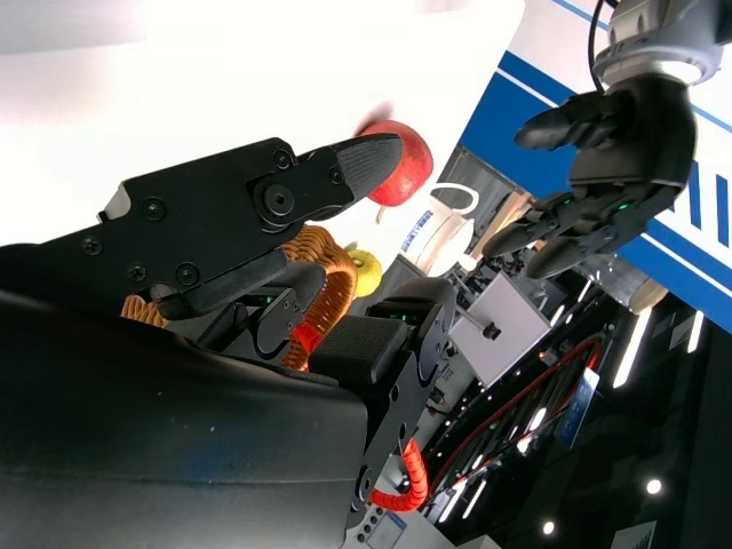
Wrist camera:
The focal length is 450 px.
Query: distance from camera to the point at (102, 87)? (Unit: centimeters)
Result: Its depth is about 19.4 cm.
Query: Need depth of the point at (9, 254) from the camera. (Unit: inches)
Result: Roughly 2.4 in from the viewpoint.
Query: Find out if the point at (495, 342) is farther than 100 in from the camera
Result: No.
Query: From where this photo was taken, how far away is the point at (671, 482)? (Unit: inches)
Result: Depth: 119.0 in.
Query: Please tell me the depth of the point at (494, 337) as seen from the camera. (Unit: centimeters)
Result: It's roughly 164.8 cm from the lens.
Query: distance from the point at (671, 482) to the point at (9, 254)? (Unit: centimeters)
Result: The distance is about 389.0 cm.
